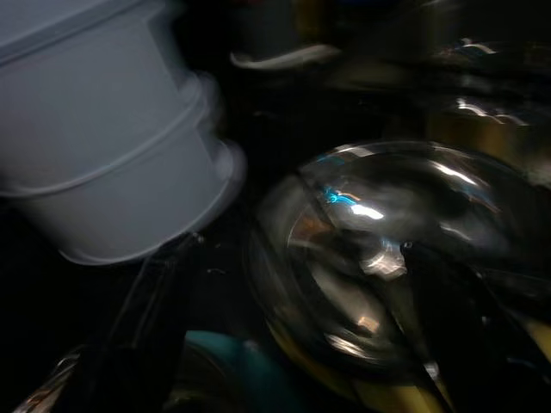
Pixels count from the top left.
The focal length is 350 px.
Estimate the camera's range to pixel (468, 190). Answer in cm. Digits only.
18.7
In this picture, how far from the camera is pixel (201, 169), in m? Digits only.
0.371
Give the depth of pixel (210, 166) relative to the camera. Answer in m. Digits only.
0.383
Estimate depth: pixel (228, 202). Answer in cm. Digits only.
39.8
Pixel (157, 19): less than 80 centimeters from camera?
yes
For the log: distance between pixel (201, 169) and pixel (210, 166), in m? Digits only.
0.015
